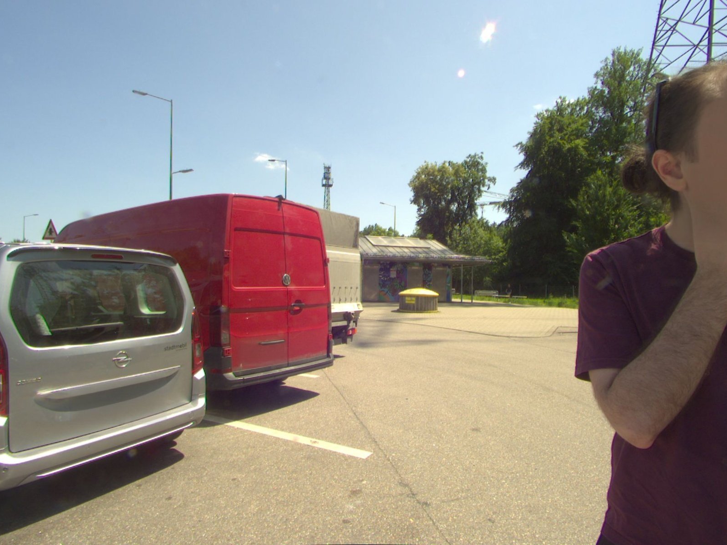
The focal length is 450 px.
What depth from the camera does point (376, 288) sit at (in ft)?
96.8

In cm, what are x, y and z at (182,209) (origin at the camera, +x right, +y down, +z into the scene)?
(-220, -74, 543)

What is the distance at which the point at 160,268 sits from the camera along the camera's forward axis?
378cm

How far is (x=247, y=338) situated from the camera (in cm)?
500

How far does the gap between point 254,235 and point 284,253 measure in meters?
0.49

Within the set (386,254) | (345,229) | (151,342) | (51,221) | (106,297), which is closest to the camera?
(106,297)

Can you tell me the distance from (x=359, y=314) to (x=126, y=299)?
19.1 feet

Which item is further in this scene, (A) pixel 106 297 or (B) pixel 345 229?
(B) pixel 345 229

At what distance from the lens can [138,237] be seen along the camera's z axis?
596cm

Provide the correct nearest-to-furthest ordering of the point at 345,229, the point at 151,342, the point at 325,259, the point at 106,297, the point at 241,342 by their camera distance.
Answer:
the point at 106,297 < the point at 151,342 < the point at 241,342 < the point at 325,259 < the point at 345,229

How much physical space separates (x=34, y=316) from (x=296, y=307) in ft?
9.83

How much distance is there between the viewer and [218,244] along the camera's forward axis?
495 centimetres

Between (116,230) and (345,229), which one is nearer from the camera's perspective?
(116,230)

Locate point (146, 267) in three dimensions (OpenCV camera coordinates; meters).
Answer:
(-1.78, -0.04, 3.65)

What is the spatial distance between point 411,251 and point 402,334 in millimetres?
16874

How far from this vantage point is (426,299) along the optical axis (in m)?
20.8

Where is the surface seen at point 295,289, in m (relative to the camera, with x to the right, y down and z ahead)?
(-0.86, 0.20, 5.63)

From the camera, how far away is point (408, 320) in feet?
59.3

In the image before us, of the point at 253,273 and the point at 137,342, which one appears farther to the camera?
the point at 253,273

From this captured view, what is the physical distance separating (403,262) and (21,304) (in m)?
27.4

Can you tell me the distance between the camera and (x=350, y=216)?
9355 mm

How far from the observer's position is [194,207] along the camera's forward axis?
17.4 ft

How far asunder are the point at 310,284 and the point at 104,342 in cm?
297
